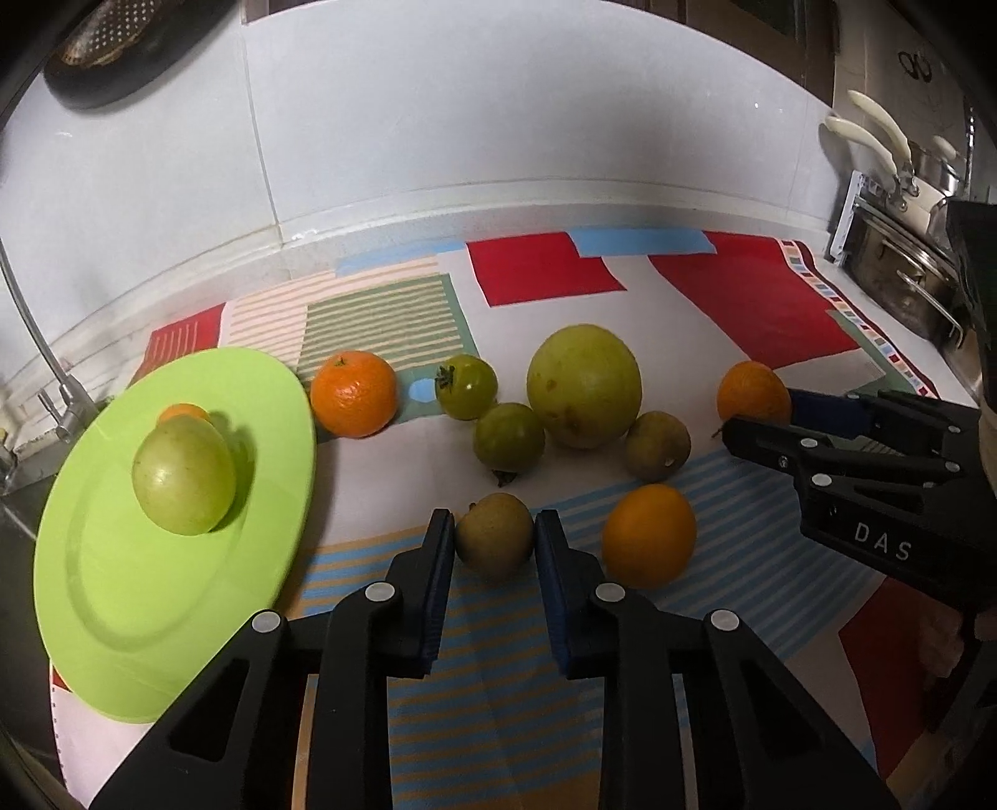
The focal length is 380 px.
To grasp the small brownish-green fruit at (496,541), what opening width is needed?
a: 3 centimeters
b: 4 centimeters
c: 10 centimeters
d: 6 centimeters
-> a
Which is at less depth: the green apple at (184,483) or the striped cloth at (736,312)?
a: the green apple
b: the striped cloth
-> a
